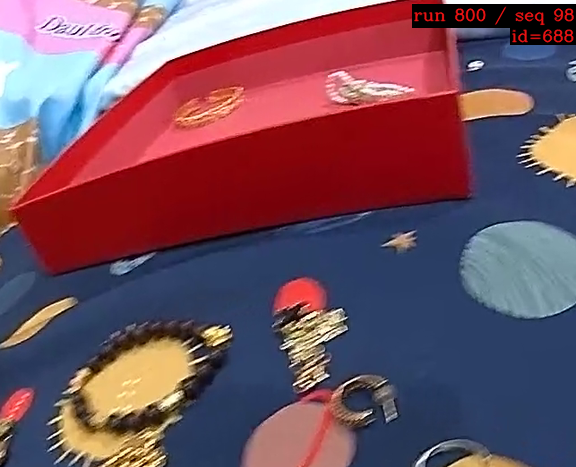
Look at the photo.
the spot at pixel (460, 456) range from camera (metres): 0.14
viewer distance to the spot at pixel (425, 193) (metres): 0.23
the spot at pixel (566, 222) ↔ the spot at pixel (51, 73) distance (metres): 0.53
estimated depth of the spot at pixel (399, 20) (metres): 0.41
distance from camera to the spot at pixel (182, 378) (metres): 0.20
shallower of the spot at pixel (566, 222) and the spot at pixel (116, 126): spot at pixel (566, 222)
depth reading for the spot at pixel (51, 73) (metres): 0.54
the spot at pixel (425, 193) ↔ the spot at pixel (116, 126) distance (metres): 0.25
